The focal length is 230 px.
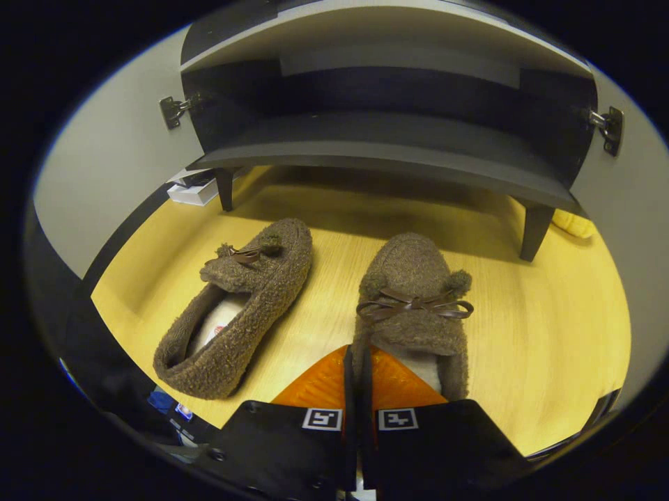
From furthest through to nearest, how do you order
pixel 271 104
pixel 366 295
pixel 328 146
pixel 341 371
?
pixel 271 104, pixel 328 146, pixel 366 295, pixel 341 371

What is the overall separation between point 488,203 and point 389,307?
10.80 inches

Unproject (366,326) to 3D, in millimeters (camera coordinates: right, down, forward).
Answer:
(20, 55, 132)

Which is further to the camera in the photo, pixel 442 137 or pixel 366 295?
pixel 442 137

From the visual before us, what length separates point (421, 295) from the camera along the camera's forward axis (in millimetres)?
138

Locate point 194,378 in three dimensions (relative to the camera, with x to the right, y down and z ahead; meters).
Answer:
(-0.096, 0.093, 0.100)

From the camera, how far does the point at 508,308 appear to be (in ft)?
0.544

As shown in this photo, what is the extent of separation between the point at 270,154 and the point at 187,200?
0.293 meters

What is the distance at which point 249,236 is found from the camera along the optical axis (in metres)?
0.279

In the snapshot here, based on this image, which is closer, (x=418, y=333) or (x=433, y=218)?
(x=418, y=333)

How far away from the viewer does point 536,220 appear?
163 mm

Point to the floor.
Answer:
(559,334)

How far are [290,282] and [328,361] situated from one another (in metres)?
0.083

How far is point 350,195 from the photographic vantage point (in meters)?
0.317

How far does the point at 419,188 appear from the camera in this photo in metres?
0.314

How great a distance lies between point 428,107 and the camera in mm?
279

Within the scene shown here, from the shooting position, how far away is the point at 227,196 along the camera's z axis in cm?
30.7

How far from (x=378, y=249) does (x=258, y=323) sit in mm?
151

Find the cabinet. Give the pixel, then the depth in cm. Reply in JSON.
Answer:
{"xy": [391, 156], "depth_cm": 16.4}
